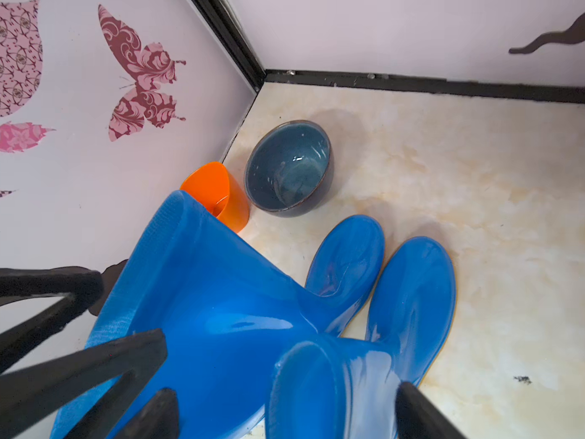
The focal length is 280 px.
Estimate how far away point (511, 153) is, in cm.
33.9
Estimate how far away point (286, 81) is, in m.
0.573
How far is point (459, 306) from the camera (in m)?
0.316
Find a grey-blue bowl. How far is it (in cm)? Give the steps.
Pixel: (289, 165)
Opposite edges: (288, 122), (288, 216)
Size in the image = 216 − 122 = 94 px
Actual size ≈ 14.3 cm
Distance = focal length × actual size ÷ size in the image = 280 × 14.3 ÷ 94 = 42.6 cm
